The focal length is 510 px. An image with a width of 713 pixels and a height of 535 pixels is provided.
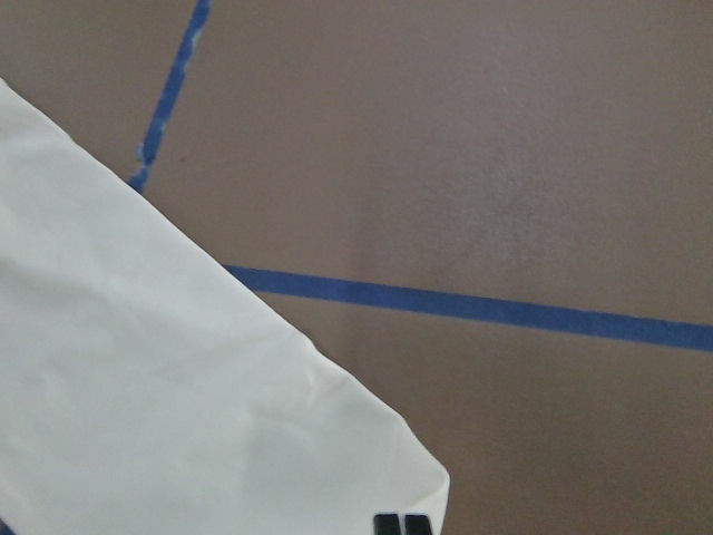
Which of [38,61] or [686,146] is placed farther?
[38,61]

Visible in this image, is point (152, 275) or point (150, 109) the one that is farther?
point (150, 109)

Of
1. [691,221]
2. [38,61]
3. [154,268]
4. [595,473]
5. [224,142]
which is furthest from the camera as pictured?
[38,61]

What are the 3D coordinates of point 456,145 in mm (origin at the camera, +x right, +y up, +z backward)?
(46, 56, -242)

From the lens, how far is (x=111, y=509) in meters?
0.20

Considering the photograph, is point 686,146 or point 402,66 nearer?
point 686,146

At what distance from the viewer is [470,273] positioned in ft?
0.71

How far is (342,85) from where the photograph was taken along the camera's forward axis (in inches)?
10.37

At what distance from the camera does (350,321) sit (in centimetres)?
21.7

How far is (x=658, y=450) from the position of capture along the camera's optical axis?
7.27 inches

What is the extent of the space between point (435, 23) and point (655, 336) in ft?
0.61

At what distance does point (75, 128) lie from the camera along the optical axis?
0.28m

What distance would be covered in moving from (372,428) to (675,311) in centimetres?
12.7

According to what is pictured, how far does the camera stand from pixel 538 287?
21.2 centimetres

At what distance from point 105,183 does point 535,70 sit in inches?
8.67

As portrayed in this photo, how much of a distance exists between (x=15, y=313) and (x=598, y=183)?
27.2 centimetres

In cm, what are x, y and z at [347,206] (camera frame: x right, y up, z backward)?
(-0.5, 2.7, -23.8)

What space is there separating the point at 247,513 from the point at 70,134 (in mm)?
215

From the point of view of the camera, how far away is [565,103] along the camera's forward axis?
0.24 metres

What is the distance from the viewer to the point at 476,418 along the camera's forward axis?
19.7cm

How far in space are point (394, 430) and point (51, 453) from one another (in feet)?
0.47

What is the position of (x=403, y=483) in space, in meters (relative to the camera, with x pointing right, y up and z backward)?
(0.017, -0.081, -0.191)

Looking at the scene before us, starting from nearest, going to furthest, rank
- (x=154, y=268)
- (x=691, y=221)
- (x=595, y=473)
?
(x=595, y=473) < (x=691, y=221) < (x=154, y=268)
